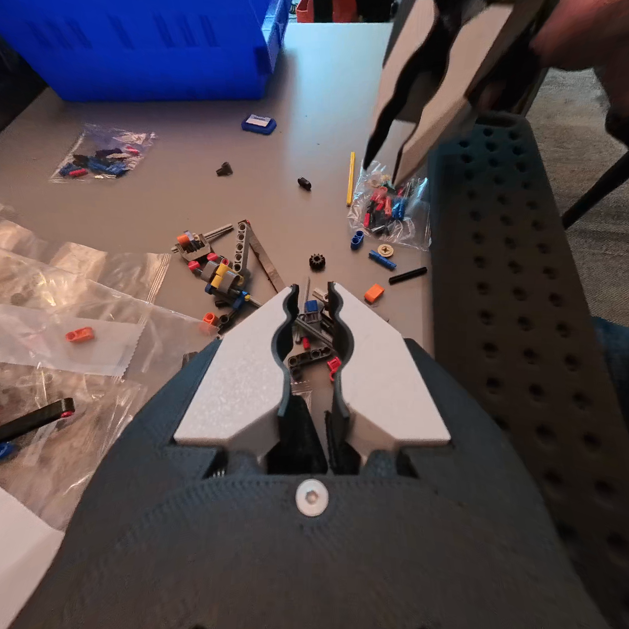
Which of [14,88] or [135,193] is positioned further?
[14,88]

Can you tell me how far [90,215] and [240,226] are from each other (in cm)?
16.8

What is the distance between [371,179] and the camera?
250mm

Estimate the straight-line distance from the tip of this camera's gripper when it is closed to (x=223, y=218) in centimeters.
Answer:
14.6

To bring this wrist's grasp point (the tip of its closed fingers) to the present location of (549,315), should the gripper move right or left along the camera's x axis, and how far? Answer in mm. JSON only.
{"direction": "right", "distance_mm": 151}

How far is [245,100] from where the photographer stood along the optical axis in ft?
1.066

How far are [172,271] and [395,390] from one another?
21.2cm

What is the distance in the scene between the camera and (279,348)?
98 millimetres

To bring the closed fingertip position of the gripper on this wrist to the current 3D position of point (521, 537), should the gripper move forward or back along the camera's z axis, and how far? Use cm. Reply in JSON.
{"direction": "back", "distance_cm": 10.4}

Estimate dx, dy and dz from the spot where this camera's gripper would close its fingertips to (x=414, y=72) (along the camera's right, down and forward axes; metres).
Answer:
(0.073, -0.163, 0.043)

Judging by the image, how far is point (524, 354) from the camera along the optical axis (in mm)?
162

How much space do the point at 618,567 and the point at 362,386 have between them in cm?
15.9

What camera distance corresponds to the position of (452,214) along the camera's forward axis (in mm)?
206

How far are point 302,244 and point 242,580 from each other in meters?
0.213

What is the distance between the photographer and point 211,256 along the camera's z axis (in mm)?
217

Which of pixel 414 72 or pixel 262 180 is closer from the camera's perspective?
pixel 414 72

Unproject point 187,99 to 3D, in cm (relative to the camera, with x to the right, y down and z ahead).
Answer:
(-15.8, -26.7, 32.8)

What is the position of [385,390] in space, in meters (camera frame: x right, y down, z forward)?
(0.020, 0.022, 0.075)

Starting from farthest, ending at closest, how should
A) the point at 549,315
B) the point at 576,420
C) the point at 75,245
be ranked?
the point at 75,245 > the point at 549,315 > the point at 576,420

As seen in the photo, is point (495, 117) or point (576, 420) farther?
point (495, 117)

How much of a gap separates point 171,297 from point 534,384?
0.834ft

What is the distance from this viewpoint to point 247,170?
271 millimetres

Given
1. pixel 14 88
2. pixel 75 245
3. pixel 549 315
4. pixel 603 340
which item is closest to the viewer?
pixel 549 315

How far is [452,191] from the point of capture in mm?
216

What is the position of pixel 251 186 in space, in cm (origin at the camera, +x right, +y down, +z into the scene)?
(-6.3, -12.6, 26.1)

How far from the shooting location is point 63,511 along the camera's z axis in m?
0.141

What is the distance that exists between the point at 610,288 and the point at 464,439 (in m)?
1.408
